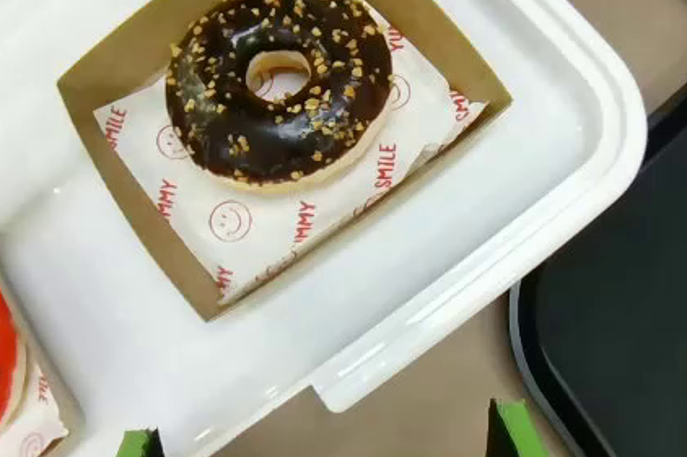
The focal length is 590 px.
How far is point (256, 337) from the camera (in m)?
0.241
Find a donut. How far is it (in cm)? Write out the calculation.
Pixel: (311, 26)
Edge pixels: (183, 144), (378, 27)
Size in pixels = sqrt((378 - 183)**2 + (144 - 27)**2) = 227 px
Physical size ~ 8.8 cm
Depth = focal length * physical size / size in pixels = 590 * 8.8 / 227 = 22.9 cm
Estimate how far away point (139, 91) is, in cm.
25.6
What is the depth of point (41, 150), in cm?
26.9
